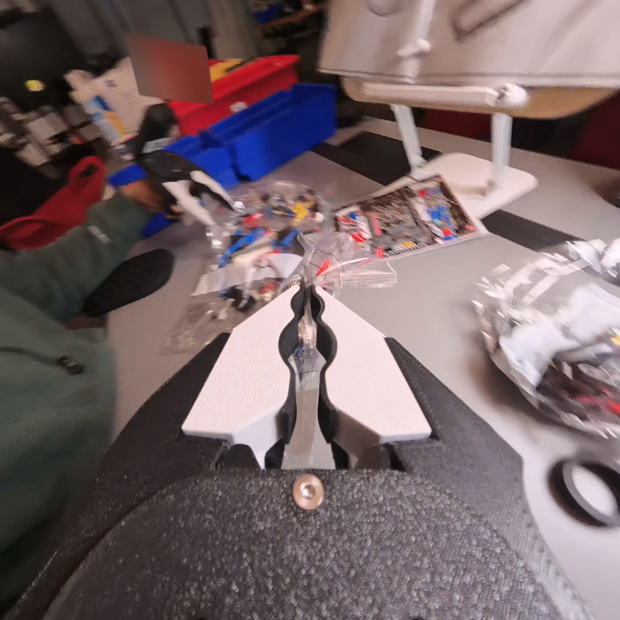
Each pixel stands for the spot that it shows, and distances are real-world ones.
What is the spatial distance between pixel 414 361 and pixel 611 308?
274 mm

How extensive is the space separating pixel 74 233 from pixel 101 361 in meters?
0.28

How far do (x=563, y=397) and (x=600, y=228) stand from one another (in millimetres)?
256

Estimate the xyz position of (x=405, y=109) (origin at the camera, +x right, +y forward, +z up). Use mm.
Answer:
(139, 379, 292)

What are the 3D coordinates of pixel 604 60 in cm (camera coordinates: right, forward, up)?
(21.2, 18.7, 17.9)

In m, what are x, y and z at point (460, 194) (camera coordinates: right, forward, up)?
(0.231, 0.399, 0.177)

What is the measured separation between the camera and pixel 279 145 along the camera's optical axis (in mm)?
629

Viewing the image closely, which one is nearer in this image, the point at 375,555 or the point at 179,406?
the point at 375,555

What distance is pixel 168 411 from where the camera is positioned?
0.07 metres

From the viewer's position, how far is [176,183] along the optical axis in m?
0.44

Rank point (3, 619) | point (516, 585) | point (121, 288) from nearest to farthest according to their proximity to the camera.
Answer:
point (516, 585), point (3, 619), point (121, 288)

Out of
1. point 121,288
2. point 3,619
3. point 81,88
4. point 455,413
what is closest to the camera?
point 455,413

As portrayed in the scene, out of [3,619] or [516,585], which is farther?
[3,619]

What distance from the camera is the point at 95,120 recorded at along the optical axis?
0.95 m

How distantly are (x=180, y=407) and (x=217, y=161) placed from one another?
2.212ft

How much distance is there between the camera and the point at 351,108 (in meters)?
0.70

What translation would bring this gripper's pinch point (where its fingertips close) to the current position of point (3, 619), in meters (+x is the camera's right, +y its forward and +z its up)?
(-0.268, 0.075, -0.285)

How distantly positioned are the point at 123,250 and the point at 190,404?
1.899 feet

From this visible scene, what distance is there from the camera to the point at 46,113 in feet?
12.38

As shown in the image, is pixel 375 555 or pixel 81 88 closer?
pixel 375 555

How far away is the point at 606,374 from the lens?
0.581ft

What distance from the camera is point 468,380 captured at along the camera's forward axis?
0.813 feet

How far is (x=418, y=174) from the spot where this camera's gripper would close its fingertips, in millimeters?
428

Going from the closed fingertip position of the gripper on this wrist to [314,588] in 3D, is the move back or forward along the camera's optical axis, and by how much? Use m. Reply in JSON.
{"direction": "back", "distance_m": 0.114}

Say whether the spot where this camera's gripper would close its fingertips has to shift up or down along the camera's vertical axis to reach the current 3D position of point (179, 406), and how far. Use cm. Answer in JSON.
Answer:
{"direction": "down", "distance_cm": 4.0}

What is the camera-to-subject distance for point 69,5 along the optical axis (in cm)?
428.1

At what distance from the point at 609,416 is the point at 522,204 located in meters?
0.31
